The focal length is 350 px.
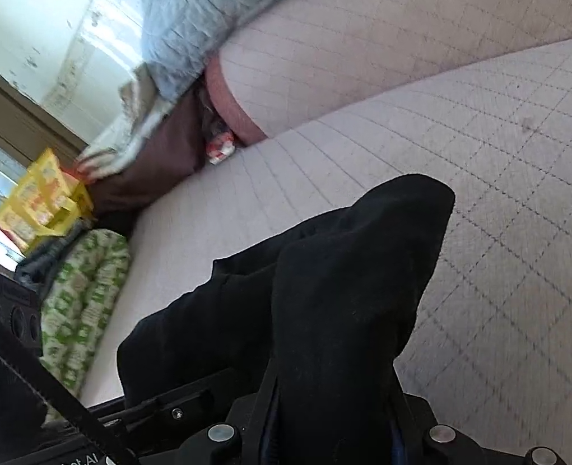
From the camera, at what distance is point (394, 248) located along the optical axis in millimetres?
112

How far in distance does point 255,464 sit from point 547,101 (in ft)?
1.19

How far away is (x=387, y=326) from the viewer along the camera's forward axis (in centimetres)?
9.7

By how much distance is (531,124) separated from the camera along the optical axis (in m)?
0.24

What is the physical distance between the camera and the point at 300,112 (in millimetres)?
555

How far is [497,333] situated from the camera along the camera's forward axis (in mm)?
170

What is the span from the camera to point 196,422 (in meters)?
0.13

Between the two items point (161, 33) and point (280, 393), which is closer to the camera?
point (280, 393)

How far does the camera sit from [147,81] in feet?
2.06

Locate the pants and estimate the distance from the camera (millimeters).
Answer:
(354, 295), 104 millimeters

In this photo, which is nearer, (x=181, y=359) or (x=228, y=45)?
(x=181, y=359)

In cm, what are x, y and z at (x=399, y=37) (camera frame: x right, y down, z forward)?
(14.2, -27.0, 40.0)

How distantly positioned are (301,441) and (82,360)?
2.255 ft

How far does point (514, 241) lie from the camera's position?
0.645ft

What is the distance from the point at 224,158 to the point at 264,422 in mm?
650

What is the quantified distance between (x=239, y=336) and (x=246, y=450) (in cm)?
8.3

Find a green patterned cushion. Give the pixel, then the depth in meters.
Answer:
[80,306], 0.620 meters

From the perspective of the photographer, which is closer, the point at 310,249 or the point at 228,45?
the point at 310,249

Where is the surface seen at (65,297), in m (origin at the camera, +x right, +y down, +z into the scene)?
(-0.456, 0.115, 0.596)
